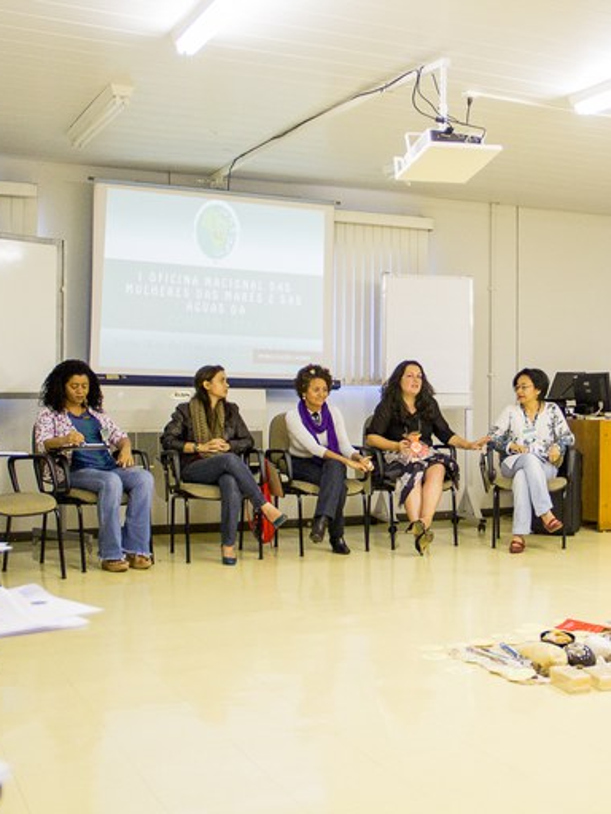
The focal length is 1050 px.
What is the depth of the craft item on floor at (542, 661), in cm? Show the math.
Opposite edges: (519, 654), (566, 654)
Physical size ≈ 17.3 cm
Size in pixels = 566 - 519 = 47 px
Distance = focal length * physical size / size in pixels = 1050 * 17.3 / 47 = 386.5 cm
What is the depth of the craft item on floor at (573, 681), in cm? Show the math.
Opposite edges: (549, 675), (592, 684)
Physical size ≈ 14.8 cm
Size in pixels = sqrt((592 - 549)^2 + (684 - 675)^2) = 44 px
Distance = focal length * physical size / size in pixels = 1050 * 14.8 / 44 = 353.2 cm
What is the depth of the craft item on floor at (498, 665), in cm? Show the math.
Opposite edges: (463, 646), (543, 679)
Physical size ≈ 32.0 cm
Size in pixels = sqrt((543 - 463)^2 + (679 - 646)^2) = 87 px
Distance = focal length * physical size / size in pixels = 1050 * 32.0 / 87 = 386.2 cm
